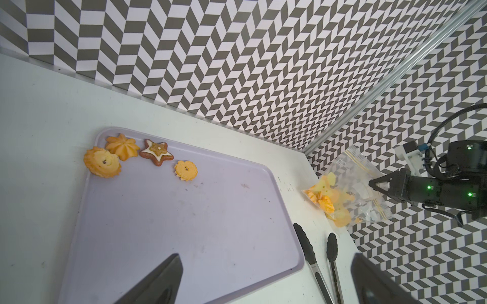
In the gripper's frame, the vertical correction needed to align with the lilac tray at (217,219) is 15.3 cm down.
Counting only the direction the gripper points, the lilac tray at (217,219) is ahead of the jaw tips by 18.2 cm.
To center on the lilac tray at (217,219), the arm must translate left.
